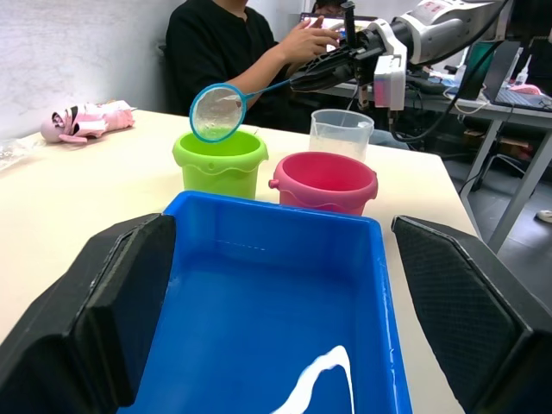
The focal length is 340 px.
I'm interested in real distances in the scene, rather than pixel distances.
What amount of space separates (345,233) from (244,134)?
0.631ft

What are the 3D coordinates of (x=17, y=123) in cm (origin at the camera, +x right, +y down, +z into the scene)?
(-46.3, -15.1, 61.1)

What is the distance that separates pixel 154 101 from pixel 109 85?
180 mm

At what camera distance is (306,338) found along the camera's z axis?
0.867ft

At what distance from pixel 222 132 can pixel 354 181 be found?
0.551 ft

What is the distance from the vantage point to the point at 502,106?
1.087m

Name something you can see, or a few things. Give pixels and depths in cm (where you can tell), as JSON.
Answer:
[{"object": "person", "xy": [233, 52], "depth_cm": 99.5}, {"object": "clear cup", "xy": [341, 134]}]

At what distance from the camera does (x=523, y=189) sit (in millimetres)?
1225

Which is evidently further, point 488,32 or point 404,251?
point 488,32

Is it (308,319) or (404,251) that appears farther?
(308,319)

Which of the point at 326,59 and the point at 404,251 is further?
the point at 326,59

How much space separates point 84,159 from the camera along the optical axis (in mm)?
563

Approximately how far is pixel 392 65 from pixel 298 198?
155mm

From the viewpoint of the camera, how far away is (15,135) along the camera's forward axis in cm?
61.1

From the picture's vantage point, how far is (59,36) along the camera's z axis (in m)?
0.654

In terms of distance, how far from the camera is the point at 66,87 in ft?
2.276

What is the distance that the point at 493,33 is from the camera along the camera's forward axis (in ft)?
1.177

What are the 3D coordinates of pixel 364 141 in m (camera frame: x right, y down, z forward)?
(0.136, -0.097, 0.506)
